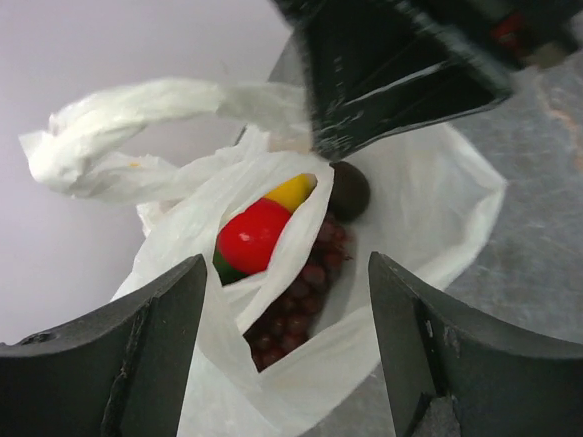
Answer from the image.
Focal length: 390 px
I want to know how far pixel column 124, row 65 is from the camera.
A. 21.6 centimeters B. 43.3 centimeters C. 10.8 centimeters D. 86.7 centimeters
B.

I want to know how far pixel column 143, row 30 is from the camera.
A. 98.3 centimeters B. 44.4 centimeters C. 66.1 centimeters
B.

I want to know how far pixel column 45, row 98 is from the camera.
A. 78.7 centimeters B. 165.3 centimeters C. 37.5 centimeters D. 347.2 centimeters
C.

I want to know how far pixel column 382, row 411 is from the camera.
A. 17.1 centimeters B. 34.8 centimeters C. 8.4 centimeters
B.

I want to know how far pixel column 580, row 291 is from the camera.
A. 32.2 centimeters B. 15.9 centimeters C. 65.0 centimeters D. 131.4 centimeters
A.

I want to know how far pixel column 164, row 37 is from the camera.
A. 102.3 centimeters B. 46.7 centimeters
B.

